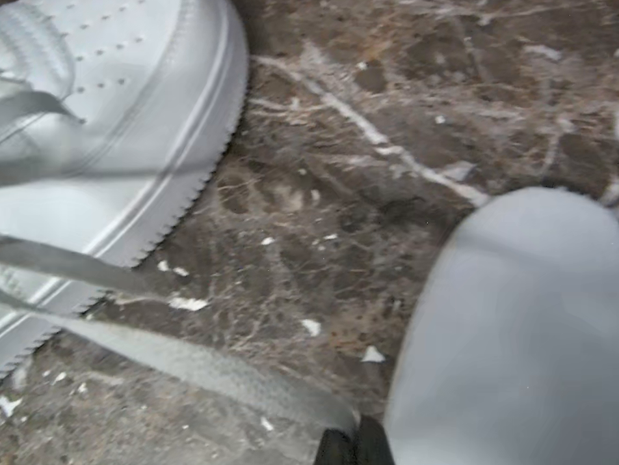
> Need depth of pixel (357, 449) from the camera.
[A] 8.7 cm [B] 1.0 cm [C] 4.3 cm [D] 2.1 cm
A
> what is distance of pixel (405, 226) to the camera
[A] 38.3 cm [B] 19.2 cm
B
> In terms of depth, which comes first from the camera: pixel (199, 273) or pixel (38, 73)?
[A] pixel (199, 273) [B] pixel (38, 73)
B
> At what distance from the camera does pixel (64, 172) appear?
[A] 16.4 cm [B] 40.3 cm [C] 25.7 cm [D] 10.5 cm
A
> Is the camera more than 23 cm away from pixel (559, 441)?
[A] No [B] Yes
A
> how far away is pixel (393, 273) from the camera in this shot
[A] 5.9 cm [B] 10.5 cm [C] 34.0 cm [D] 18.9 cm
D
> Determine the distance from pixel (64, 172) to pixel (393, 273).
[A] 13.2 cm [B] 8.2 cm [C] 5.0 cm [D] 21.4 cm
A
